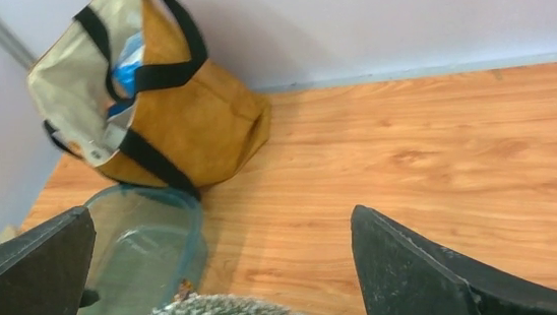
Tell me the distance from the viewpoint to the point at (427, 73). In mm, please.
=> 701 mm
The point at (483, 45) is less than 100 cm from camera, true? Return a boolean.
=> true
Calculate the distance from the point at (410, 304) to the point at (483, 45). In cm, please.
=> 64.4 cm
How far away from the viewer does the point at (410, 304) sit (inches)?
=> 4.1 in
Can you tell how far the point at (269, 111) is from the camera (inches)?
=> 30.3 in
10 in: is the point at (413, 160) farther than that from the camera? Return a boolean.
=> true
